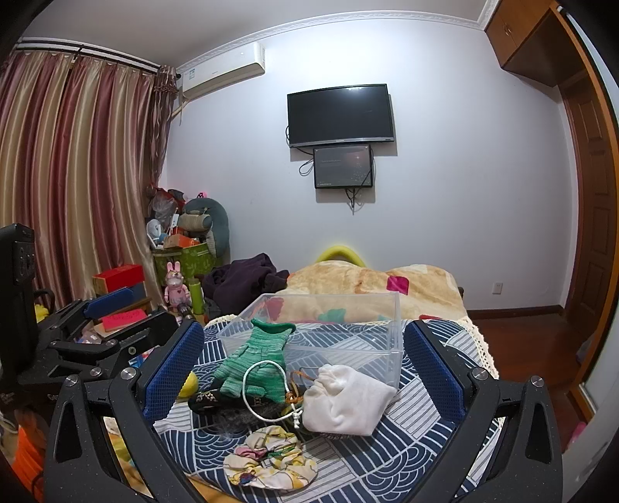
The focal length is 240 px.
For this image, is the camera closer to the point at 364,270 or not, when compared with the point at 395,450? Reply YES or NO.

NO

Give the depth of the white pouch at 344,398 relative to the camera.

Seen from the camera, the white pouch at 344,398 lies at a depth of 0.200 m.

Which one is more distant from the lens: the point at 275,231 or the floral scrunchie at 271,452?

For the point at 275,231 versus the floral scrunchie at 271,452, the deeper object is the point at 275,231.

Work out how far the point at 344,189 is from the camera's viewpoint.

The point at 344,189 lies at roughly 1.610 m from the camera.

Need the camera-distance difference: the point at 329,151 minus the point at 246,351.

The depth offset of the point at 329,151 relative to the point at 246,351 is 1.248 m.

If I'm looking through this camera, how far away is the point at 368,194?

By my estimate, the point at 368,194 is 1.566 m from the camera.

